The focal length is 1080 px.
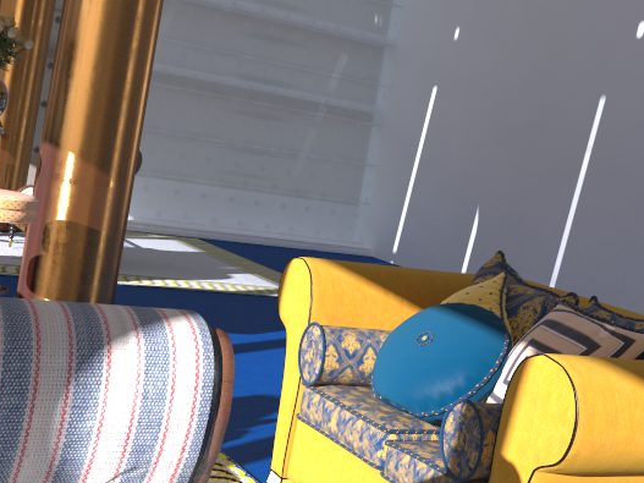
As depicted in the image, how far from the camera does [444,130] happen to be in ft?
40.2

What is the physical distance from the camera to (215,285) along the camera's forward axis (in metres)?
8.81

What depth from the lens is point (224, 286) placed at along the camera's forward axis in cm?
881

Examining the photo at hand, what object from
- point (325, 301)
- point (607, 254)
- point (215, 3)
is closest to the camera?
point (325, 301)

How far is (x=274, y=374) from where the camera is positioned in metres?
5.90

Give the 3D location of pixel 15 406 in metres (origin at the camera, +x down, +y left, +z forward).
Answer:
(0.19, 0.36, 1.34)

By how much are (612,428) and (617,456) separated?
0.09m

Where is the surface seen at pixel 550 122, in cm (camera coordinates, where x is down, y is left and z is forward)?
(-117, -226, 1053)

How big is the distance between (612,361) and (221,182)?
1026 centimetres

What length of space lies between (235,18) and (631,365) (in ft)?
34.0

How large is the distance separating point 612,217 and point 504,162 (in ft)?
6.03

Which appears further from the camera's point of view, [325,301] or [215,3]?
[215,3]

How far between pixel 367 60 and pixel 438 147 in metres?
1.68

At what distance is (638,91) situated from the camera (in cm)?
943

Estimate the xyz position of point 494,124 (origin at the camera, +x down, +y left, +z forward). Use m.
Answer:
(-1.25, -1.83, 11.38)

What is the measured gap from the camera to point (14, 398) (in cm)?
134

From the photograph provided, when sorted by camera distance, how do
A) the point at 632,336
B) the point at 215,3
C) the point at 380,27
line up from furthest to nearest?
the point at 380,27 > the point at 215,3 > the point at 632,336

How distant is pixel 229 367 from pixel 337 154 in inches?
468

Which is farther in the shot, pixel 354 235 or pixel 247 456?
pixel 354 235

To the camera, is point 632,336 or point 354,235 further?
point 354,235

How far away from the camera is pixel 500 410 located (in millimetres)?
2870

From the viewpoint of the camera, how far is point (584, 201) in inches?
392

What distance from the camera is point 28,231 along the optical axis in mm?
5925
